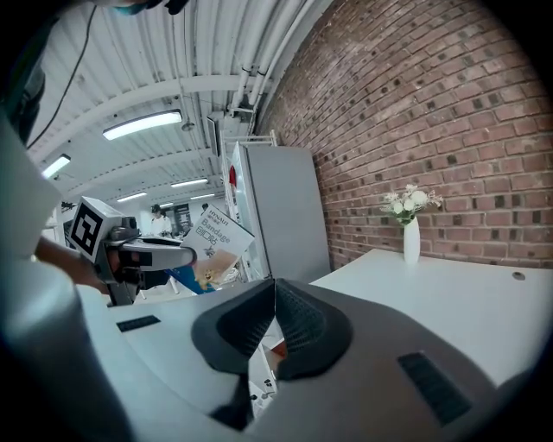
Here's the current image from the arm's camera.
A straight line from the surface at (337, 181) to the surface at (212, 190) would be 13.8 ft long.
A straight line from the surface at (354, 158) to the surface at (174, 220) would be 16.2 ft long.
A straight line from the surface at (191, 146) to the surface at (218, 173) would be 4.5 ft long.
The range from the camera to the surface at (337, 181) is 2.8 ft.
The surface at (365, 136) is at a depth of 1.9 ft.
